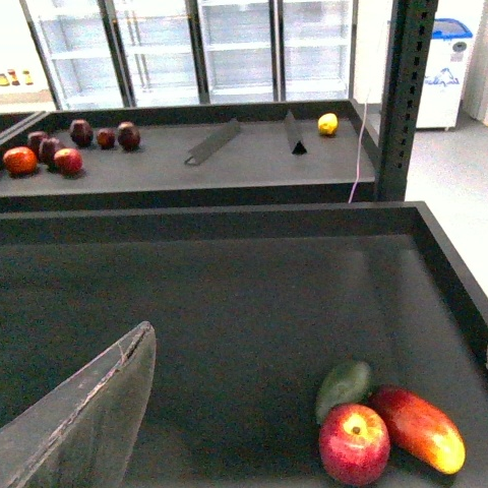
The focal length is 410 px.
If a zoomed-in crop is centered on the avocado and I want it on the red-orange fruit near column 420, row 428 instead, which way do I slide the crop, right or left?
right
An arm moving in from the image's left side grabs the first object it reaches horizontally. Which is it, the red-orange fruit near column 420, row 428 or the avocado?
the avocado
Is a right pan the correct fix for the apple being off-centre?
yes
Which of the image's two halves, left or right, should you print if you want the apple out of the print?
left
